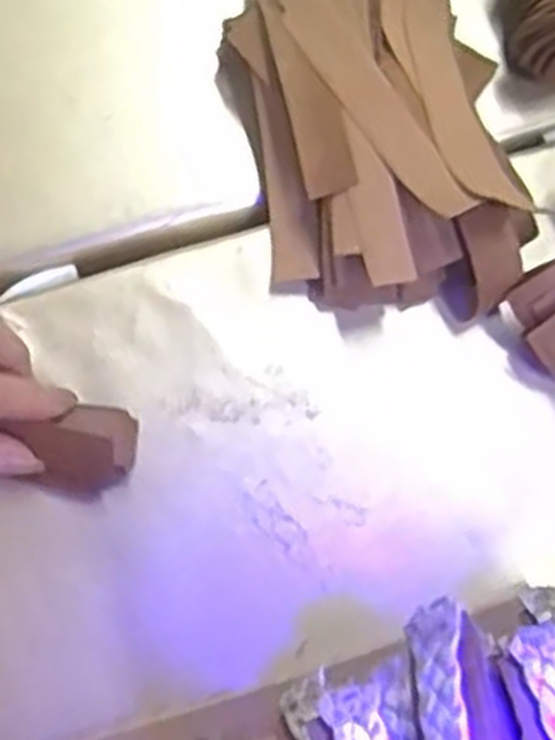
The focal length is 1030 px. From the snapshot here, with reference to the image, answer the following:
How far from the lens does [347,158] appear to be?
0.379m

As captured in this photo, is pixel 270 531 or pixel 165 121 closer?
pixel 270 531

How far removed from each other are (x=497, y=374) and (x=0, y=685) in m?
0.214

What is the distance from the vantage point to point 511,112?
437 mm

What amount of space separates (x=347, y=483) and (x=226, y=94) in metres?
0.168

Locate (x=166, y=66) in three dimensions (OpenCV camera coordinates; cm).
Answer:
(-4.6, -12.7, 42.3)

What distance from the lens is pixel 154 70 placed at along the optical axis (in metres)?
0.422

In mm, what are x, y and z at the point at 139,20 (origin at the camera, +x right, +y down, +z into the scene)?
(-59, -149, 427)

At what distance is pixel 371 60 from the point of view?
387mm

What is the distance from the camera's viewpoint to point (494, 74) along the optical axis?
43.3 centimetres

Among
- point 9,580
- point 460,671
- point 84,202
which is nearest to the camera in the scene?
point 460,671

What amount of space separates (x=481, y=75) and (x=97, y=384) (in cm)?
20.6

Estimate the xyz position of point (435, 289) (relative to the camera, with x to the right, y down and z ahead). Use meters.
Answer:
(0.061, -0.032, 0.398)

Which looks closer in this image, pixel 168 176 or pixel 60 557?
pixel 60 557

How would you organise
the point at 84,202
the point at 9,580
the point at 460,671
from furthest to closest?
the point at 84,202 → the point at 9,580 → the point at 460,671

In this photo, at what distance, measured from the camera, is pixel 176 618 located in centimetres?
37.2

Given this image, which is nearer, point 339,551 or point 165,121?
point 339,551

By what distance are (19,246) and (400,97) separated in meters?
0.160

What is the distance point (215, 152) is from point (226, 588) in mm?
173

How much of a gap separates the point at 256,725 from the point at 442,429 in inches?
4.93

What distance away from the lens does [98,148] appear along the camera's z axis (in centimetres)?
41.3

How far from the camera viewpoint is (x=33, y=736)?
0.360 metres

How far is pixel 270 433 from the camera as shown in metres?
0.386
